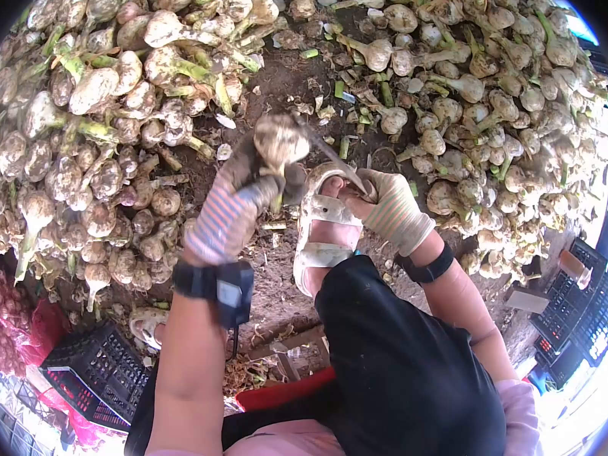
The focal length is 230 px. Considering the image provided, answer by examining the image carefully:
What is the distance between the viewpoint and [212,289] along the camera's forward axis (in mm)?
219

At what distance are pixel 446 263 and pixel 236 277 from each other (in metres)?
0.239

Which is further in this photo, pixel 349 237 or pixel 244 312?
pixel 349 237

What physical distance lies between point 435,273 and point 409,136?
0.837 ft

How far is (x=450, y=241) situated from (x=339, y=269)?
0.349 meters

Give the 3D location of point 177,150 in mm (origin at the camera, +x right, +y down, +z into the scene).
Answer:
(-223, -140, 353)

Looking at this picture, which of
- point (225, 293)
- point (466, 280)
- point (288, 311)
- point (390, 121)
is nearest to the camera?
point (225, 293)

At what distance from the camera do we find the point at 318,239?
0.359 meters

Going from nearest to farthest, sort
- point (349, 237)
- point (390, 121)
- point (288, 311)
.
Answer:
1. point (390, 121)
2. point (349, 237)
3. point (288, 311)

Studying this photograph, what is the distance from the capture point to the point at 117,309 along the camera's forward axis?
44.3 centimetres

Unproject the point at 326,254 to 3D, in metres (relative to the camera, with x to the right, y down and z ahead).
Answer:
(0.032, 0.039, 0.340)

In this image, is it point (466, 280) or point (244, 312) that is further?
point (466, 280)

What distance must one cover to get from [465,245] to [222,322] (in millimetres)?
558

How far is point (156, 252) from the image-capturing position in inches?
13.55

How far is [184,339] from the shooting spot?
0.200 meters

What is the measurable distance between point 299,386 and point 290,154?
39.0cm

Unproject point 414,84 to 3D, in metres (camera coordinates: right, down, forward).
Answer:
(0.192, -0.249, 0.315)

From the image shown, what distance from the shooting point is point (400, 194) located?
0.832 ft

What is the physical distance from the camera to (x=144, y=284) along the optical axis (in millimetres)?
347

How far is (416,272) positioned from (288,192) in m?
0.190

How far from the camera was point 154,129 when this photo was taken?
0.879 ft

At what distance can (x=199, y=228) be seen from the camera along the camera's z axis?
0.209 meters
